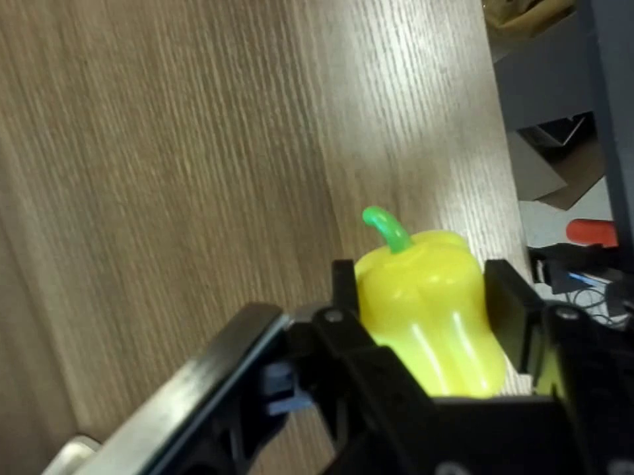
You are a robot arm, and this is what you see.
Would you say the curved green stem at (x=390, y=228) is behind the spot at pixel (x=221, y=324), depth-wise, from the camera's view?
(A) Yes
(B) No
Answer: (B)
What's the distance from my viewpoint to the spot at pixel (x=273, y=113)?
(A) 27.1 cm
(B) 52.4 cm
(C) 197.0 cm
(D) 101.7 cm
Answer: (A)
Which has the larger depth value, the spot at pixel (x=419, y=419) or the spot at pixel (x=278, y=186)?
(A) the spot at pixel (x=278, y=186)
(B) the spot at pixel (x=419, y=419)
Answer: (A)
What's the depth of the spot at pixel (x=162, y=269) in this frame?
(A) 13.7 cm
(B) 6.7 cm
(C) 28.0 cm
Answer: (C)
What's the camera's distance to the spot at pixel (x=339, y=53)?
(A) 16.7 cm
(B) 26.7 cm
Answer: (B)
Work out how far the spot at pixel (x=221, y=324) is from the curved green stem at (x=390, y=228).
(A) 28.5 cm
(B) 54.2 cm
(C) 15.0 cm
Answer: (C)
